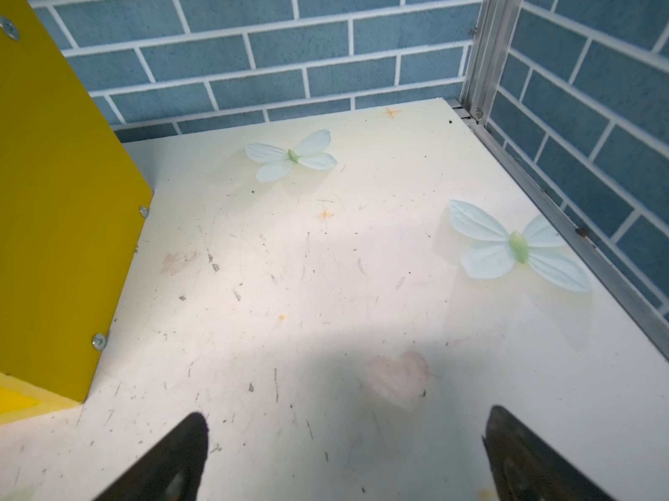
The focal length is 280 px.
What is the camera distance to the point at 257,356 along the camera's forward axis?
177 millimetres

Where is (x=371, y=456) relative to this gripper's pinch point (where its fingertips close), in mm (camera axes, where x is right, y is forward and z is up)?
(18, 47, -44)

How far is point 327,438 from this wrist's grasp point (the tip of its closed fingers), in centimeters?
6.7

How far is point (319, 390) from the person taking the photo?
0.161 metres

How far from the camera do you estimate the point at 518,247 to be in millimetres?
216

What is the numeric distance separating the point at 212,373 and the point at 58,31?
391 mm

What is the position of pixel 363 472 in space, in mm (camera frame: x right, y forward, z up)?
(15, 135, -103)

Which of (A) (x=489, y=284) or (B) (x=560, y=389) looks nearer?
(B) (x=560, y=389)

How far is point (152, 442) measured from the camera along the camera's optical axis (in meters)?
0.152

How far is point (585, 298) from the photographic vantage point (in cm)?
18.4

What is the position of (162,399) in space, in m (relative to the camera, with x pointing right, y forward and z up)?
(-0.101, 0.165, -0.082)

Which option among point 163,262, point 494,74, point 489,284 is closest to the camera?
point 489,284

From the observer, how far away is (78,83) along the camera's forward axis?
0.223m

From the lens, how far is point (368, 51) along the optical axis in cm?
36.5

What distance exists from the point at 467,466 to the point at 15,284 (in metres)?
0.237

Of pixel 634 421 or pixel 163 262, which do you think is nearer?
pixel 634 421

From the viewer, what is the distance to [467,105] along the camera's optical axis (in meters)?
0.408

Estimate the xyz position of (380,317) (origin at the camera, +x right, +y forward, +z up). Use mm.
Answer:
(31, 188, -42)

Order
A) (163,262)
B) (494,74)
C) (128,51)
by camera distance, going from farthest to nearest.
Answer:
1. (494,74)
2. (128,51)
3. (163,262)

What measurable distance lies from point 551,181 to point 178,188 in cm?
40.4

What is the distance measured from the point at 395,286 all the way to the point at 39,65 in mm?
268

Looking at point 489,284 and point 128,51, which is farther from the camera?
point 128,51

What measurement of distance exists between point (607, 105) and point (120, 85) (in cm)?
51.1

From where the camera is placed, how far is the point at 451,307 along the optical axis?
18.8cm

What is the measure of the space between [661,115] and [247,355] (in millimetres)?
334

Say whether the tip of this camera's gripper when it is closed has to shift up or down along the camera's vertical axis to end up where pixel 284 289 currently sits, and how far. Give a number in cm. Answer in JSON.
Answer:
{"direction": "up", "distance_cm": 2.7}

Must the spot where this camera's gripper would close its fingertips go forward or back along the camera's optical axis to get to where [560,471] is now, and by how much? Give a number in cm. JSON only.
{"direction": "back", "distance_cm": 3.4}
